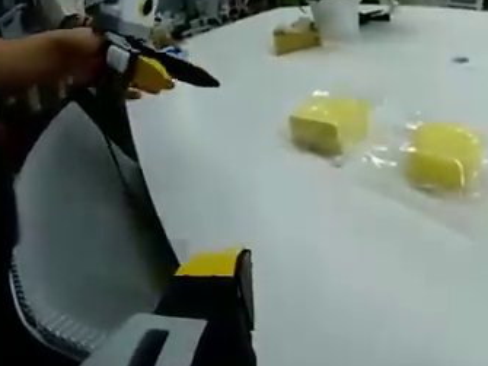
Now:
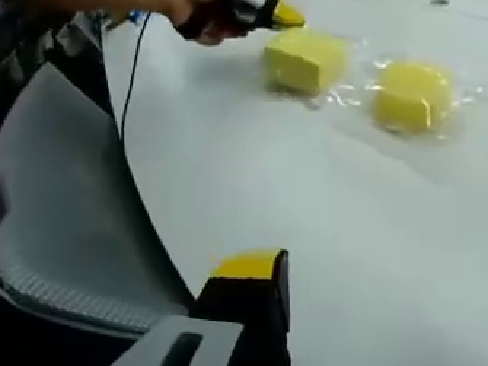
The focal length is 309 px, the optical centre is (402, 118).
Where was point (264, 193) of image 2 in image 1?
[302, 251]
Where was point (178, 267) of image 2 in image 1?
hidden
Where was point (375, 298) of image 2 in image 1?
[419, 350]
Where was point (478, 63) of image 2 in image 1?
out of view
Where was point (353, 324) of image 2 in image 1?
out of view
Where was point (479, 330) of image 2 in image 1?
out of view
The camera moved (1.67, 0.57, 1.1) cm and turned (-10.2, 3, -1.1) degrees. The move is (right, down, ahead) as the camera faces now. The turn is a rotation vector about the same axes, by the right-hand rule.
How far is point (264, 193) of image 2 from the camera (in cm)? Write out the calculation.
Same point in image 1: (302, 251)
Lens distortion: too large to triangulate
Depth: about 24.2 cm
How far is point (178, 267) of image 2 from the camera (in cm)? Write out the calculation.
Same point in image 1: hidden, so can't triangulate
Depth: about 17.7 cm
